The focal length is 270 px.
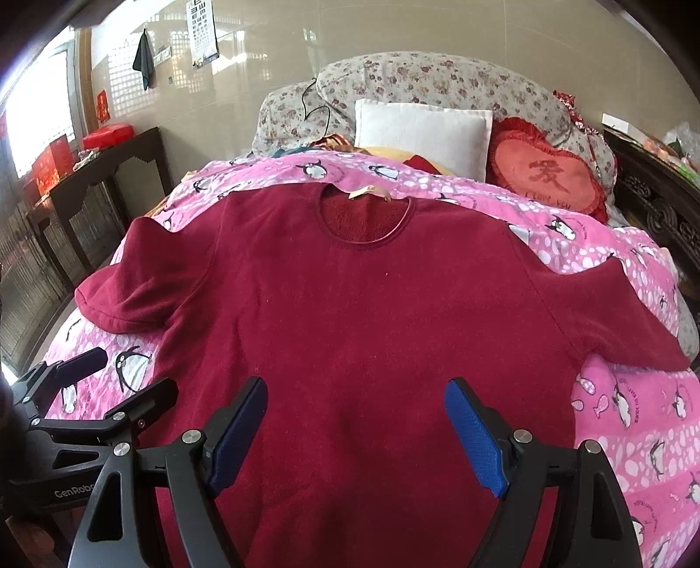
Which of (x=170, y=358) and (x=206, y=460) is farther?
(x=170, y=358)

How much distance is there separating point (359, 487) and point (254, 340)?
0.467 ft

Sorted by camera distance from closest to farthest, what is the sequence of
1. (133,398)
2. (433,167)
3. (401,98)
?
(133,398)
(433,167)
(401,98)

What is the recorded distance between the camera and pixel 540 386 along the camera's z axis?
15.2cm

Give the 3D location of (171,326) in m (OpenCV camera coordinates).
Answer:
(-0.175, 0.017, 0.221)

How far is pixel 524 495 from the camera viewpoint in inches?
1.80

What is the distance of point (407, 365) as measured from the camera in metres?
0.186

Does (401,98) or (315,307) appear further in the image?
(401,98)

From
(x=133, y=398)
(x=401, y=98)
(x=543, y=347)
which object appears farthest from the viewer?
(x=401, y=98)

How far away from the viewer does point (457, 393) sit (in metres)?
0.101

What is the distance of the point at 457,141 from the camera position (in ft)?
1.895

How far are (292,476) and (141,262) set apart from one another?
25.0 cm

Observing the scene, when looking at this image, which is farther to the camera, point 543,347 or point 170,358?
point 170,358

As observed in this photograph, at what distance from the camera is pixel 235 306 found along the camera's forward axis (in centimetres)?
23.6

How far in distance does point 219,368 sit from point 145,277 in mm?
132

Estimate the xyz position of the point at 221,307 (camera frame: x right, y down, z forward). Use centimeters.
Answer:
(-12.4, -0.1, 23.7)

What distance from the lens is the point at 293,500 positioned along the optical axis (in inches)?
5.31

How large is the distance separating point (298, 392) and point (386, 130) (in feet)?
2.348

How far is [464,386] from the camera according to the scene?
10.1cm

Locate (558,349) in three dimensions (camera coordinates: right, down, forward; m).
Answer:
(0.156, 0.030, 0.158)

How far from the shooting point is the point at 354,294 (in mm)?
226

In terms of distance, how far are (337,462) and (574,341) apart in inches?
7.66

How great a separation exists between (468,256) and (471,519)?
21.0 cm
